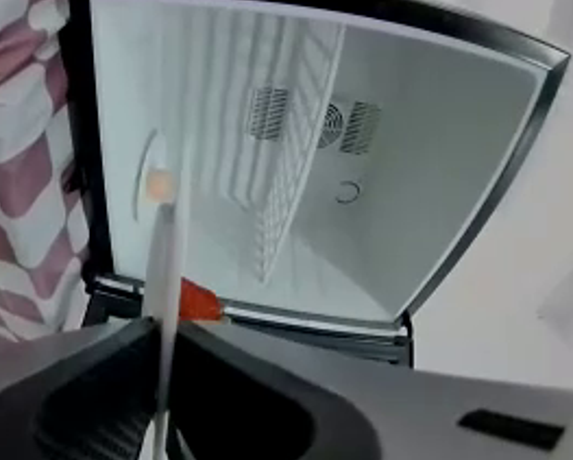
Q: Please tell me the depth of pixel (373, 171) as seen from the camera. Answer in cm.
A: 57.7
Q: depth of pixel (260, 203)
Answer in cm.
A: 60.5
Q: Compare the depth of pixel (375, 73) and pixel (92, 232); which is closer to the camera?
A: pixel (92, 232)
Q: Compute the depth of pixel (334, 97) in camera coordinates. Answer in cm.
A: 48.3
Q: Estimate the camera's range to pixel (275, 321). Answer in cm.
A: 45.6
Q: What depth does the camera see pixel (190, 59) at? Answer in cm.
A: 42.6
